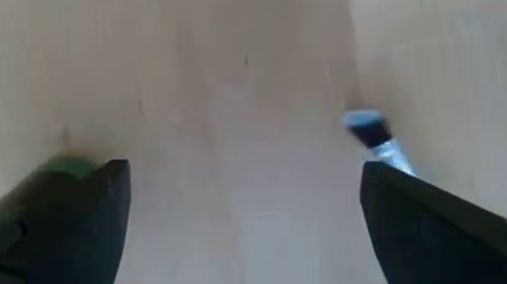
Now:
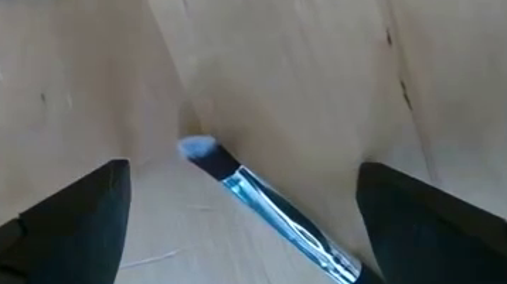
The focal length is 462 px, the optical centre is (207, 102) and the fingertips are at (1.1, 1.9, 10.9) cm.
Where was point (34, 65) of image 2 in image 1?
[246, 36]
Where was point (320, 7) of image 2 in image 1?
[475, 29]
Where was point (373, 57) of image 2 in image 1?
[504, 72]
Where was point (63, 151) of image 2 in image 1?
[245, 106]
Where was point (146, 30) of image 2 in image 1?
[341, 24]
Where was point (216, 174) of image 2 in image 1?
[368, 143]
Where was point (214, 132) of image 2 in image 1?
[378, 109]
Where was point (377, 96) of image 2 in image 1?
[501, 102]
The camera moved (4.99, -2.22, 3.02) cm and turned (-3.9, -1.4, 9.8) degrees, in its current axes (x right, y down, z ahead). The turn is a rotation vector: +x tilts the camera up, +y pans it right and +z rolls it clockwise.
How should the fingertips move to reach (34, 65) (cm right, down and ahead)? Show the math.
Match in image 1: (246, 36)
Lens distortion: small
Corrected for the turn = (246, 36) rotated by (3.9, 1.4, -9.8) degrees = (243, -3)
Disparity in x = 243 - 34 = 209 px
Pixels from centre = 243 - 207 = 36 px
Depth = (focal length * move right - pixels from centre * move ahead) / disparity = (462 * 4.99 - 36 * 3.02) / 209 = (2305.38 - 108.72) / 209 = 2196.66 / 209 = 10.5 cm
Right of the camera = (x - centre x) * depth / focal length = (34 - 207) * 10.5 / 462 = -3.9 cm
Down from the camera = (y - centre y) * depth / focal length = (65 - 102) * 10.5 / 462 = -0.8 cm
Offset = (right, down, depth) - fingertips = (-3.9, -0.8, 10.5) - (1.1, 1.9, 10.9) = (-5.0, -2.7, -0.4) cm
Would closing now pinch that exact spot? no
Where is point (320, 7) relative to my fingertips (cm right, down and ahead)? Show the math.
Match in image 1: (475, 29)
Lens distortion: small
Corrected for the turn = (475, 29) rotated by (3.9, 1.4, -9.8) degrees = (475, -52)
Disparity in x = 475 - 320 = 155 px
Pixels from centre = 475 - 207 = 268 px
Depth = (focal length * move right - pixels from centre * move ahead) / disparity = (462 * 4.99 - 268 * 3.02) / 155 = (2305.38 - 809.36) / 155 = 1496.02 / 155 = 9.7 cm
Right of the camera = (x - centre x) * depth / focal length = (320 - 207) * 9.7 / 462 = 2.4 cm
Down from the camera = (y - centre y) * depth / focal length = (7 - 102) * 9.7 / 462 = -2.0 cm
Offset = (right, down, depth) - fingertips = (2.4, -2.0, 9.7) - (1.1, 1.9, 10.9) = (1.3, -3.9, -1.2) cm
Would closing now pinch that exact spot? no
